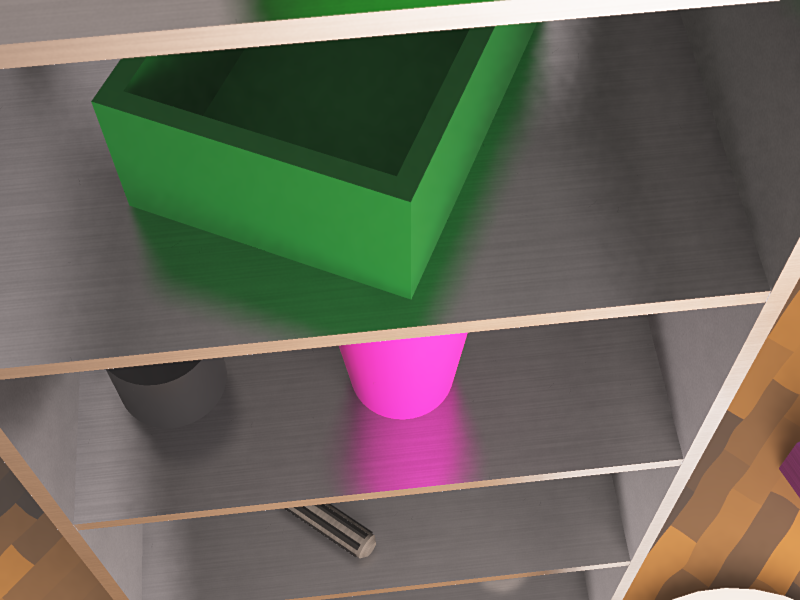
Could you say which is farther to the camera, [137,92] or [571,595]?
[571,595]

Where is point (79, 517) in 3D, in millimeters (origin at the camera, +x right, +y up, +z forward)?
(-142, -97, 504)

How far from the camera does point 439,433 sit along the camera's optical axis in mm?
523

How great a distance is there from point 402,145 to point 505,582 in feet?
1.473

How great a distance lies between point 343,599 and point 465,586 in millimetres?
85

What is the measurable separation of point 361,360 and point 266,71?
124 millimetres

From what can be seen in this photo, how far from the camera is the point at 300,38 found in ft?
0.859

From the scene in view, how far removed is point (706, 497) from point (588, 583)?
0.384 ft

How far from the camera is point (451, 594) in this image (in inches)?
30.70

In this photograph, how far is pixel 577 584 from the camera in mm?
782

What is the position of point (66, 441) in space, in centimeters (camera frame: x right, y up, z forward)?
(-14.8, -6.3, 50.4)

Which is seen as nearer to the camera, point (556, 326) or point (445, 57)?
point (445, 57)

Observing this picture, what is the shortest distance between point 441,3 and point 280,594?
0.447 metres

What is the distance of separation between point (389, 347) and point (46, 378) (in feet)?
0.493

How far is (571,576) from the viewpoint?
78.5 centimetres

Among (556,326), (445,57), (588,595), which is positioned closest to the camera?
(445,57)

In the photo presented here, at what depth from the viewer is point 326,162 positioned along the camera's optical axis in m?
0.348

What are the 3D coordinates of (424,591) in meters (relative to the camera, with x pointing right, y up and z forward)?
(0.017, -0.201, 0.781)

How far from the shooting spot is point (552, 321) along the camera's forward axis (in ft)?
1.282

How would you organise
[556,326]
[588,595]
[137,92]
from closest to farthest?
[137,92], [556,326], [588,595]

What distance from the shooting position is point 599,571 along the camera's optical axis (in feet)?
2.400

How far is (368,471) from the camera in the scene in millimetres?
513
